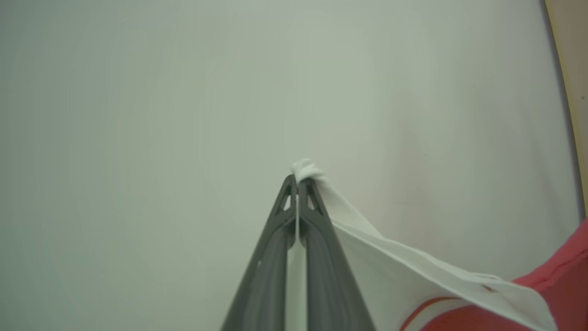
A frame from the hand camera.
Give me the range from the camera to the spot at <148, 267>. Looks like 33.4 cm.
